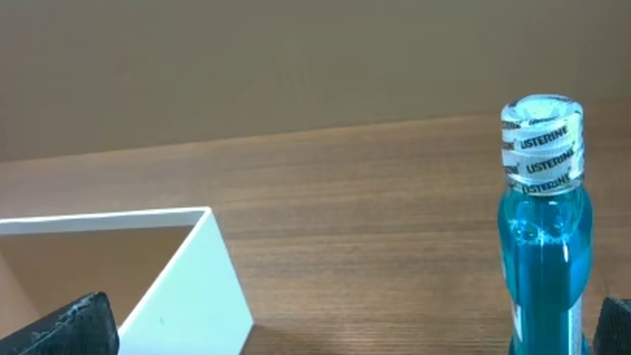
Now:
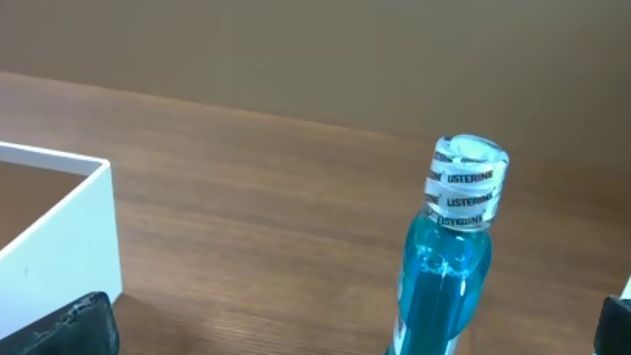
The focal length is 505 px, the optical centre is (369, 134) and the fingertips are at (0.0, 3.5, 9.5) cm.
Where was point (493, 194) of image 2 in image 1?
[575, 149]
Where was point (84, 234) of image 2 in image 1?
[203, 277]
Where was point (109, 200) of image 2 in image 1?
[219, 242]
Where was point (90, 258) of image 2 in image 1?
[214, 297]
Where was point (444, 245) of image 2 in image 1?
[537, 214]
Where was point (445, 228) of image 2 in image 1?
[533, 196]
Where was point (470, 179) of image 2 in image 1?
[544, 139]
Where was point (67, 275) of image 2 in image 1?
[198, 317]
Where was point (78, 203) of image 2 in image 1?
[191, 251]
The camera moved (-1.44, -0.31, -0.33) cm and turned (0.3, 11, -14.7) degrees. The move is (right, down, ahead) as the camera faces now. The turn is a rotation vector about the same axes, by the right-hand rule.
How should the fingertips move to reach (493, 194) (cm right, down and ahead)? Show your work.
Same point in image 1: (575, 149)
Lens distortion: small
With the camera's turn undone = (575, 149) rotated by (-0.3, -11, 14.7) degrees = (460, 188)
Disparity in x = 460 - 493 = -33 px
Pixels from centre = 460 - 369 = 91 px
Depth = (focal length * move right - pixels from centre * move ahead) / disparity = (505 * (-1.44) - 91 * (-0.33)) / (-33) = (-727.2 - (-30.03)) / (-33) = -697.17 / (-33) = 21.1 cm
Right of the camera = (x - centre x) * depth / focal length = (493 - 369) * 21.1 / 505 = 5.2 cm
Down from the camera = (y - centre y) * depth / focal length = (194 - 134) * 21.1 / 505 = 2.5 cm
Offset = (right, down, depth) - fingertips = (5.2, 2.5, 21.1) - (0.0, 3.5, 9.5) = (5.2, -1.0, 11.6) cm
Between the fingers? no
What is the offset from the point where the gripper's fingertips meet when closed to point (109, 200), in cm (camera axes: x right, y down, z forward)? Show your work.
Same point in image 1: (219, 242)
Lens distortion: small, but the shift is too small to rely on once the turn is undone
Depth by eye: about 29.8 cm
Right of the camera: about -15.5 cm
Down from the camera: about 3.9 cm
Offset = (right, down, depth) - fingertips = (-15.5, 3.9, 29.8) - (0.0, 3.5, 9.5) = (-15.5, 0.4, 20.3) cm
Between the fingers? no
